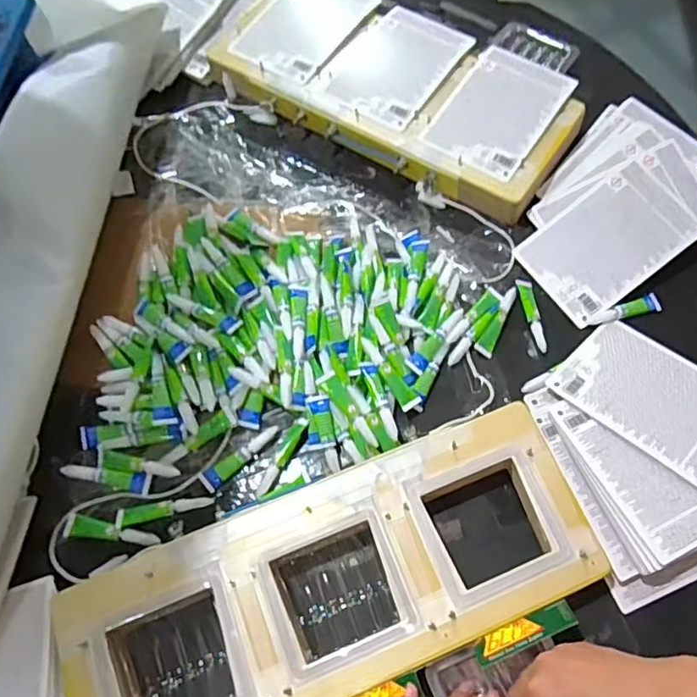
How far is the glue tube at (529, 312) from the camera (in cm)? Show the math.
Edge pixels: (522, 280), (542, 354)
Actual size: about 7.9 cm
Size in the image = sqrt((542 - 522)^2 + (354 - 280)^2) = 77 px
Focal length: about 580 px
Depth = focal length * actual size / size in the image = 580 * 7.9 / 77 = 59.5 cm
